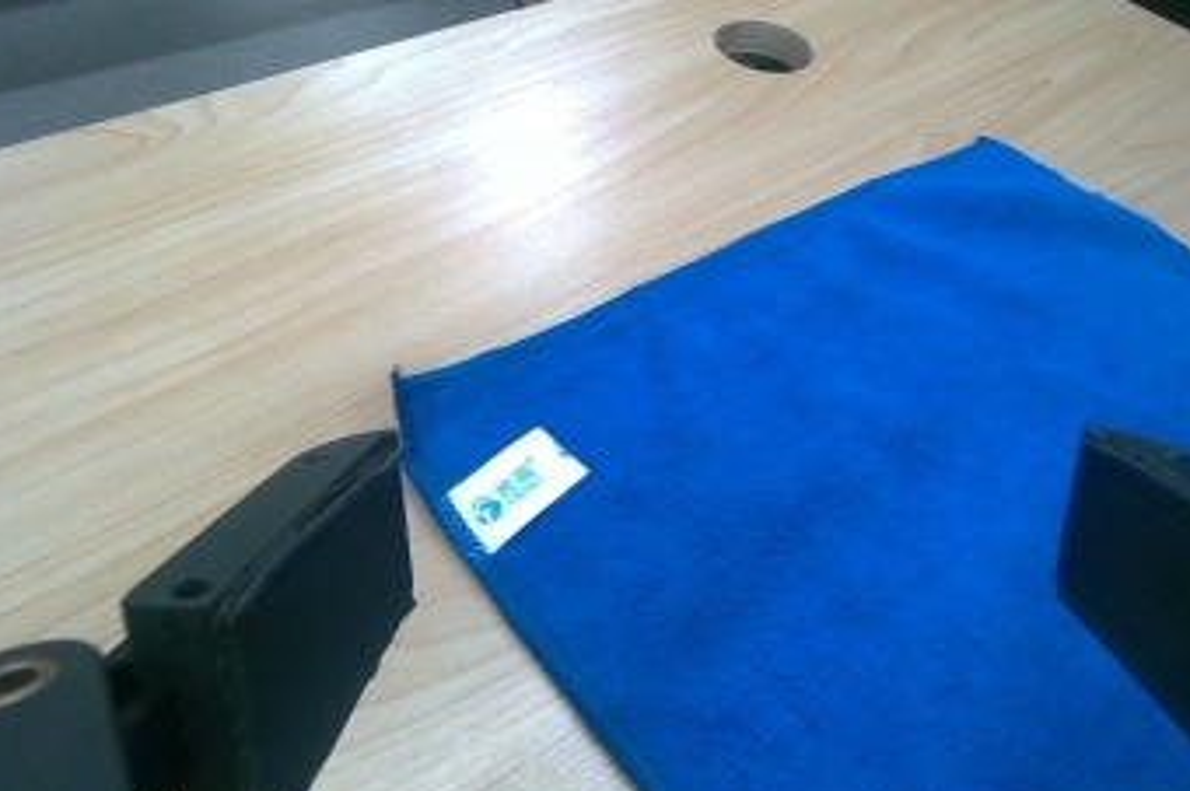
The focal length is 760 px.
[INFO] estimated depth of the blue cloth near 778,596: 19.7 centimetres
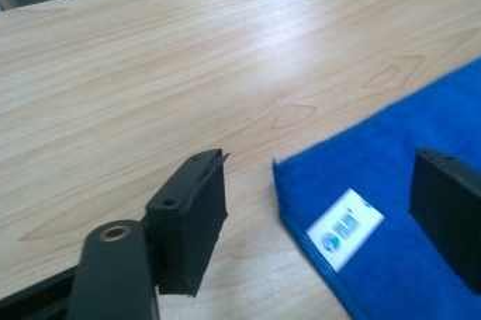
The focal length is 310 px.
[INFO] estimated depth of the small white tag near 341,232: 14.3 centimetres
